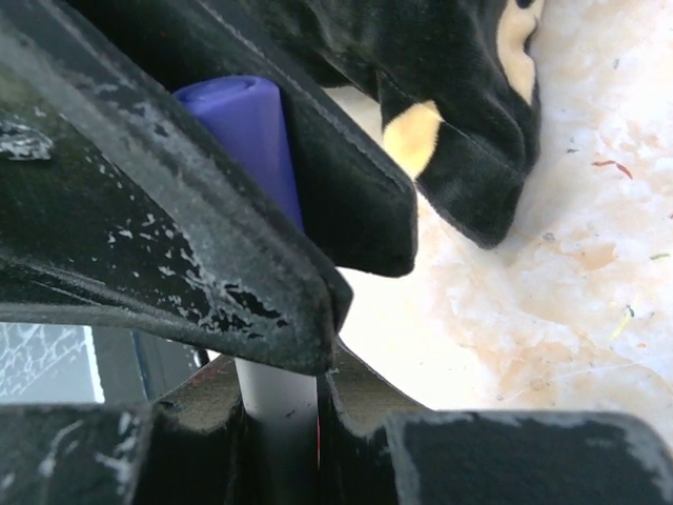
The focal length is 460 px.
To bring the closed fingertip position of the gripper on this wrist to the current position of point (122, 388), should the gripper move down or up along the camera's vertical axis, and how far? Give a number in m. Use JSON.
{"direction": "down", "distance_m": 0.104}

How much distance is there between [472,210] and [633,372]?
11.9 centimetres

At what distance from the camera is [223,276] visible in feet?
0.143

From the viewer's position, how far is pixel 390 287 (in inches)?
12.69

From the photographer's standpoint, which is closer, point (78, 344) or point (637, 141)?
point (637, 141)

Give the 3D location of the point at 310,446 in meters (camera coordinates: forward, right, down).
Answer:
(0.085, -0.005, 0.037)

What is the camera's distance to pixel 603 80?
297 millimetres

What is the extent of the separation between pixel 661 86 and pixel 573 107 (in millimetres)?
46

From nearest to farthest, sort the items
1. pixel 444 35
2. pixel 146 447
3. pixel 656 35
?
pixel 146 447 → pixel 444 35 → pixel 656 35

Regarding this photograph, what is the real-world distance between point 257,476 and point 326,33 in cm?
28.3

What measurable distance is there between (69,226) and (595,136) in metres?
0.314

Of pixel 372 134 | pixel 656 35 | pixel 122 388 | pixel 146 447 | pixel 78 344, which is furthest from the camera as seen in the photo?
pixel 78 344

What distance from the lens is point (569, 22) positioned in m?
0.317

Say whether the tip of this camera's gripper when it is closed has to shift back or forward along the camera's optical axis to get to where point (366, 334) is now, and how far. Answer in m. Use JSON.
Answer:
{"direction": "forward", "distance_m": 0.172}

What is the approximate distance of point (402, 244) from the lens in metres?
0.055

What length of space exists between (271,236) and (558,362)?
0.875ft

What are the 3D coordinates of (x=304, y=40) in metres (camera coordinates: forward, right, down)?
(0.323, -0.023, -0.151)

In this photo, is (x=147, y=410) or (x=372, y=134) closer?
(x=147, y=410)

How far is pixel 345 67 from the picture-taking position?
32.6cm

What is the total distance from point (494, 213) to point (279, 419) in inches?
9.02

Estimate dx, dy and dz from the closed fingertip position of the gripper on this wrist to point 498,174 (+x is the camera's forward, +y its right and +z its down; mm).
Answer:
(118, 107, -66)

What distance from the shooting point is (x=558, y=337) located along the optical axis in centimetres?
26.8

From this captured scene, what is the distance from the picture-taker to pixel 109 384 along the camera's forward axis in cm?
41.2

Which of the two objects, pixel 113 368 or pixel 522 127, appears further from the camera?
pixel 113 368

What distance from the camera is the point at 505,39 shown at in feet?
0.931

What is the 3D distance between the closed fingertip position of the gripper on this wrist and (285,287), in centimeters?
10.8

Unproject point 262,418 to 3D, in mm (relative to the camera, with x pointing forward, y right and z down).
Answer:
(79, -13, 29)
